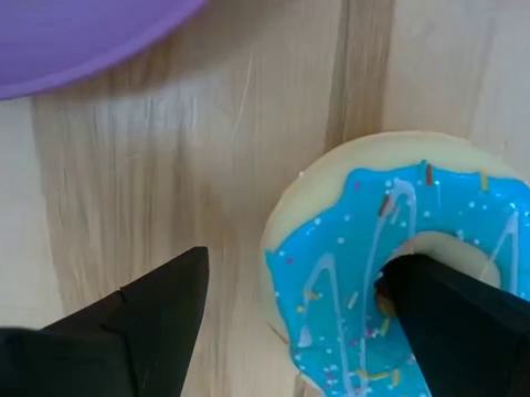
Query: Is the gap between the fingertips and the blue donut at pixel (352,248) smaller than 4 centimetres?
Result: yes
